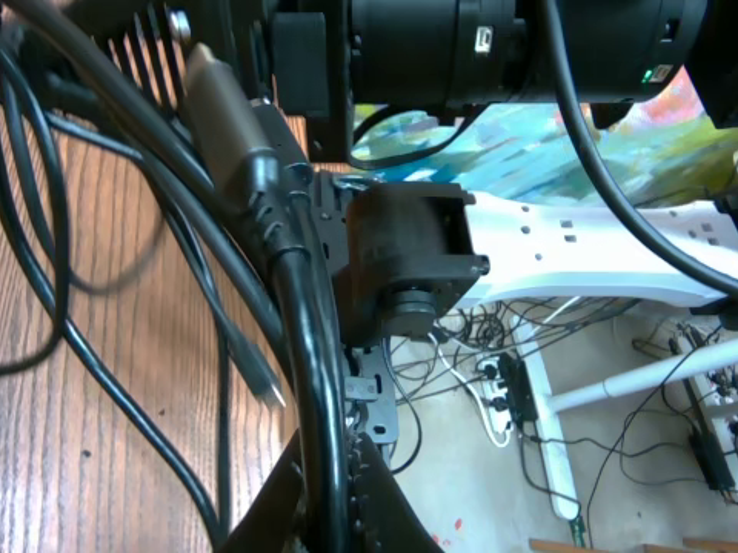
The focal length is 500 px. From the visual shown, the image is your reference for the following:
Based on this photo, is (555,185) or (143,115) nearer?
(143,115)

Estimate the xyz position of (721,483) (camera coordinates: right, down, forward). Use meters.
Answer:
(1.334, 0.785, 1.956)

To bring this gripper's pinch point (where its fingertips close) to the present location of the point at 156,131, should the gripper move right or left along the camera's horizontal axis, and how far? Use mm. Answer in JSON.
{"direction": "left", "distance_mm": 34}

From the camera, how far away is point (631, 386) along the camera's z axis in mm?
1419

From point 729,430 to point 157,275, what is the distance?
7.832 ft

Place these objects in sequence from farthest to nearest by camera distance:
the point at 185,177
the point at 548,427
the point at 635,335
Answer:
1. the point at 635,335
2. the point at 548,427
3. the point at 185,177

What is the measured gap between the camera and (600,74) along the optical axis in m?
0.162

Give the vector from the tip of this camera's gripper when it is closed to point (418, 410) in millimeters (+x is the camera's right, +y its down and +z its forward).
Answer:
(147, 351, 1346)

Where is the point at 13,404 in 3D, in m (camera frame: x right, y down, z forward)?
(-0.218, 0.079, 0.292)

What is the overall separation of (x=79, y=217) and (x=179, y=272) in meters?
0.083

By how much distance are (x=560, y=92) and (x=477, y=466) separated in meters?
1.459

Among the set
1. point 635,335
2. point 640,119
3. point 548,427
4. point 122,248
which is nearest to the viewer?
point 122,248

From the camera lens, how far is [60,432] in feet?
0.979

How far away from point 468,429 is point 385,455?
1.187 m

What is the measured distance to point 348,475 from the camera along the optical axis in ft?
0.233

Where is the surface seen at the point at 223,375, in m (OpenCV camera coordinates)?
(-0.108, 0.073, 0.364)

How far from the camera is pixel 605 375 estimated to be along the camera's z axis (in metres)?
1.872

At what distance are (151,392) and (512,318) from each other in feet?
4.973

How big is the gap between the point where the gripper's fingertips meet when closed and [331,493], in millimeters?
27

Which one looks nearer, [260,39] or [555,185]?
[260,39]

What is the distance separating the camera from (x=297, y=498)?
0.067 m

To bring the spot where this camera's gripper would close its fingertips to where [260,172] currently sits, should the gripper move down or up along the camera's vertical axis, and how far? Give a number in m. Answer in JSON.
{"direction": "up", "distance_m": 0.051}

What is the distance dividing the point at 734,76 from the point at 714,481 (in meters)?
2.326

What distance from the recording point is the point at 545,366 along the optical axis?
1.739 meters

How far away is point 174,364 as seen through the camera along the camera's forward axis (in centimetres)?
35.0

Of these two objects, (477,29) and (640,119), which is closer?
(477,29)

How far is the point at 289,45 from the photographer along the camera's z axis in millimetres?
132
